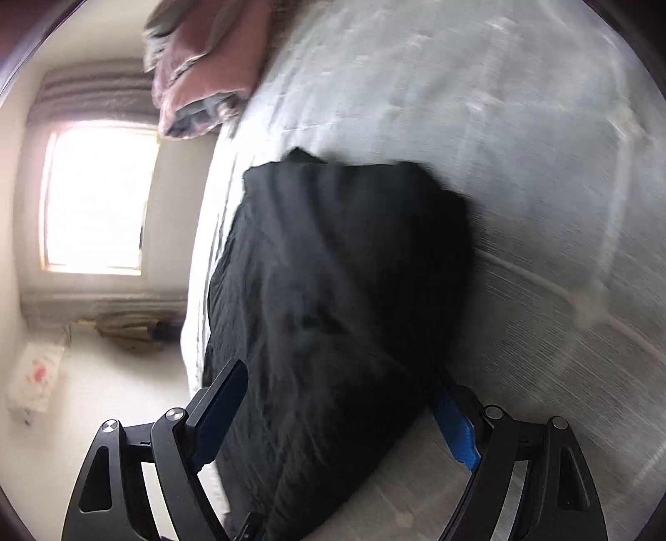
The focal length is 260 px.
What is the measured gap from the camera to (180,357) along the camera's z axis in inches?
85.07

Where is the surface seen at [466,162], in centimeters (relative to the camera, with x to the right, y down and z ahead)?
(6.3, -6.0, 10.0)

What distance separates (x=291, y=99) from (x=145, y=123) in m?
2.308

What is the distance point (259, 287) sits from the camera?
0.649 ft

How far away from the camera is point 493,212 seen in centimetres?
9.0

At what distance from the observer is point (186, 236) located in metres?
2.256

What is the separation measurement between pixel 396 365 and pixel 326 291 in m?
0.039

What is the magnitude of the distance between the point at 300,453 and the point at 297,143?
0.289m

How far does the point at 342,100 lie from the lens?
0.613 feet

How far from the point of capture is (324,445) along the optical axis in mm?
107

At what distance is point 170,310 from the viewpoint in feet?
7.249

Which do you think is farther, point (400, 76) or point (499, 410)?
point (400, 76)

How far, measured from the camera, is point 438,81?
0.350ft

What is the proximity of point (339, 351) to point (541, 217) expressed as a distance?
99 millimetres

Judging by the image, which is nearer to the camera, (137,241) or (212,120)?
(212,120)

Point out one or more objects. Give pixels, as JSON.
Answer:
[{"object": "bright window", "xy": [96, 196]}]

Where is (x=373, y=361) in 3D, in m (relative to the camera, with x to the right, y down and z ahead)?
(0.015, 0.027, 0.091)

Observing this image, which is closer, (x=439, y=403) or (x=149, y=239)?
(x=439, y=403)
